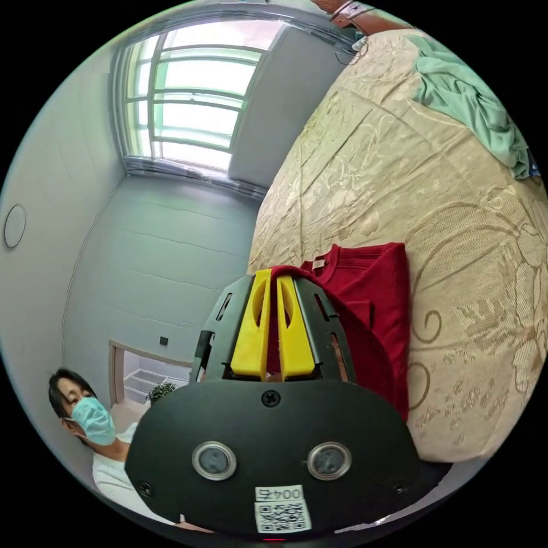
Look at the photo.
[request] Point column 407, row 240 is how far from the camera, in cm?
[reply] Around 21.5 cm.
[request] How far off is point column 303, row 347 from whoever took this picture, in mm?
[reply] Around 68 mm.
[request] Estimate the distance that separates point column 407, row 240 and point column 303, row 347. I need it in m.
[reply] Around 0.282 m.
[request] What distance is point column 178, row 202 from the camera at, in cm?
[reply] Around 208.9 cm.
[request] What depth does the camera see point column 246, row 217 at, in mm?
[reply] Around 2480 mm.
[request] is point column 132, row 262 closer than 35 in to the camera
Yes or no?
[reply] No.
